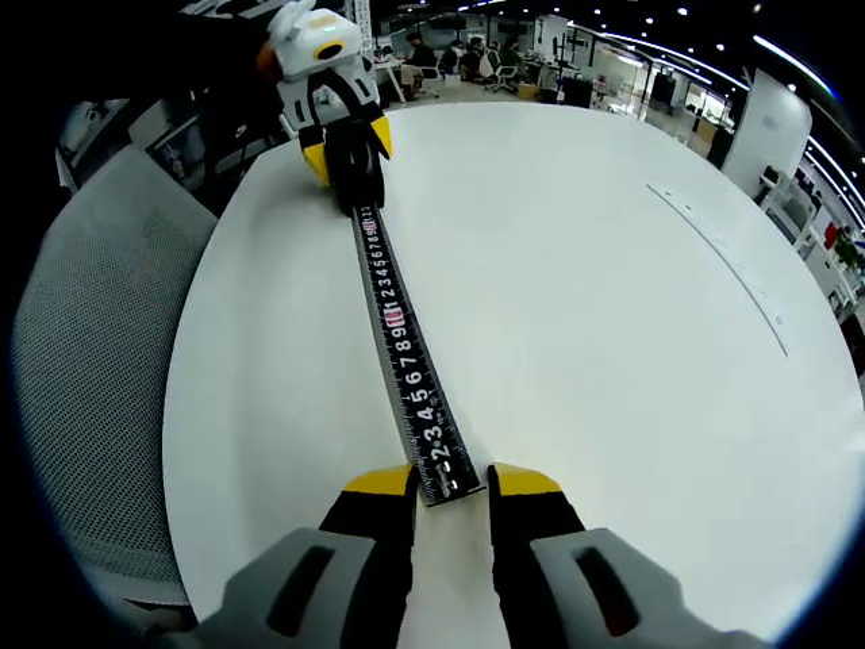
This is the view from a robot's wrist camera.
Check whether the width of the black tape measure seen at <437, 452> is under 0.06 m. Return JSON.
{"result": true}
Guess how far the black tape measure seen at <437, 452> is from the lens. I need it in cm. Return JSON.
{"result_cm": 12.1}
